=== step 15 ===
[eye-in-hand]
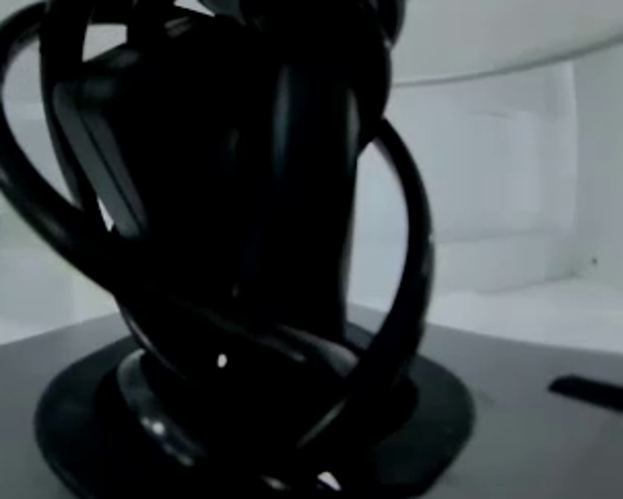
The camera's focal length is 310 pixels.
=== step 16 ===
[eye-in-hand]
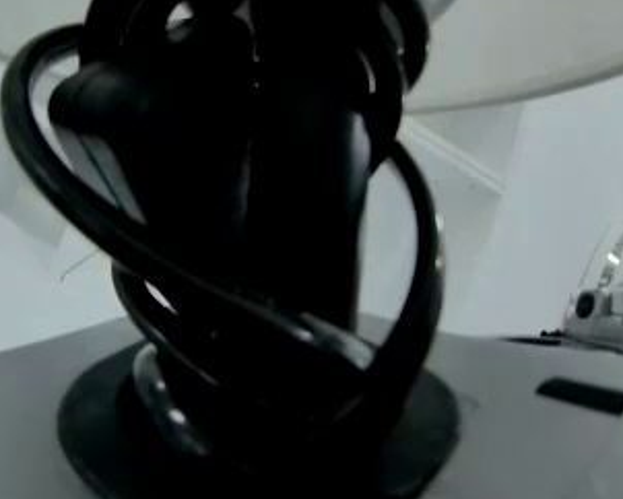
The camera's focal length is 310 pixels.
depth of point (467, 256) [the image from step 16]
Point (467, 256) sits about 670 millimeters away.
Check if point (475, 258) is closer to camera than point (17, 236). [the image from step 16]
no
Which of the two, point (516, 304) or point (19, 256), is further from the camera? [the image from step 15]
The farther one is point (516, 304).
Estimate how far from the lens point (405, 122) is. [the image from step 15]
The camera is 420 millimeters from point (405, 122).
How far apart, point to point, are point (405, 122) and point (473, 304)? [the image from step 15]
268 millimeters or so.
